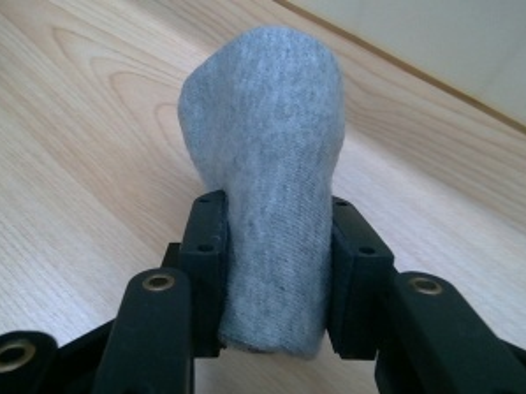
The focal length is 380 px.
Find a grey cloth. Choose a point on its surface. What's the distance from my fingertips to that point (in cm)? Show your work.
Where the fingertips would meet: pixel (268, 240), depth ≈ 11.2 cm
Grey cloth: pixel (261, 97), depth ≈ 8.0 cm
Forward = object depth - fingertip depth = 8.0 - 11.2 = -3.2 cm
Right of the fingertips ≈ -0.4 cm
Down from the fingertips ≈ -3.2 cm
Straight-line distance = √(forward² + right² + down²) = √((-3.2)² + (-0.4)² + (-3.2)²) = 4.5 cm
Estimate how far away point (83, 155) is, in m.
0.158
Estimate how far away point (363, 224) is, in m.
0.088
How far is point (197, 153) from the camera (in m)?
0.103
